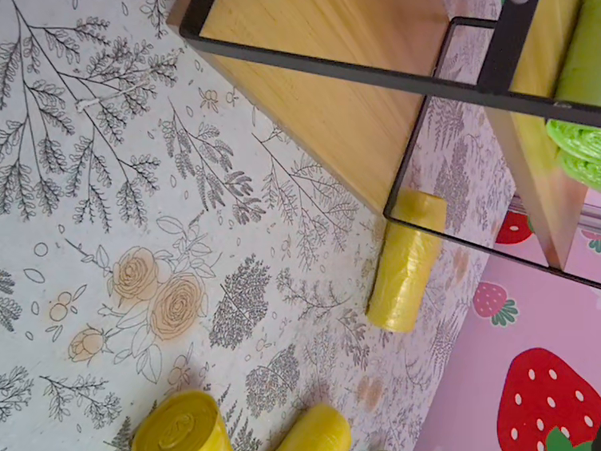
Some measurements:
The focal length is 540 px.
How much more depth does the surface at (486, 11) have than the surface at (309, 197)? 19.1 centimetres
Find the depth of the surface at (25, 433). 26.9 centimetres
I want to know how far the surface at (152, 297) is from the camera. 30.9 centimetres
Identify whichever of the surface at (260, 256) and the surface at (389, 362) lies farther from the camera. The surface at (389, 362)
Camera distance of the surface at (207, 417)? 32.5 centimetres
